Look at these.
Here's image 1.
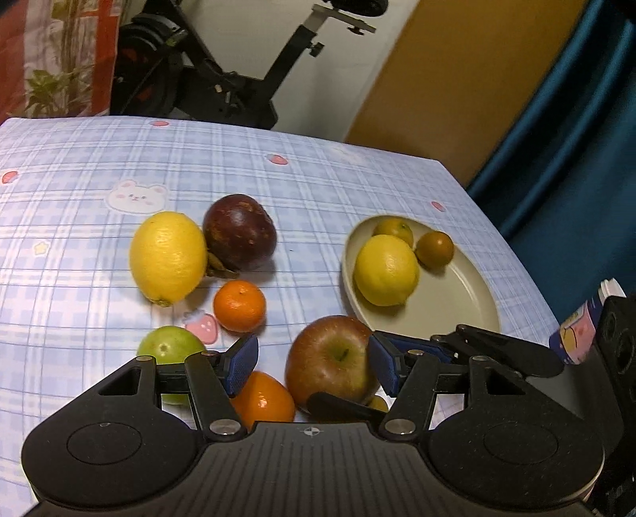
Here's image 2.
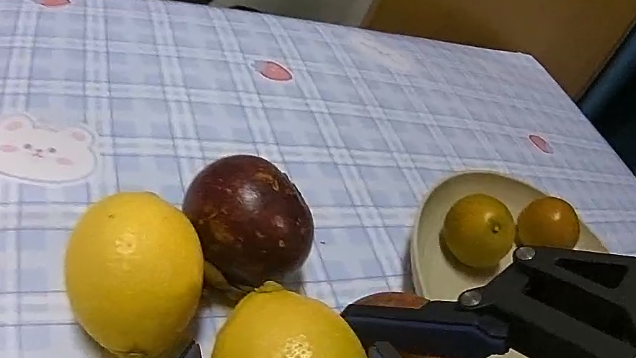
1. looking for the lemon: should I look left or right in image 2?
Left
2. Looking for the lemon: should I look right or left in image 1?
Left
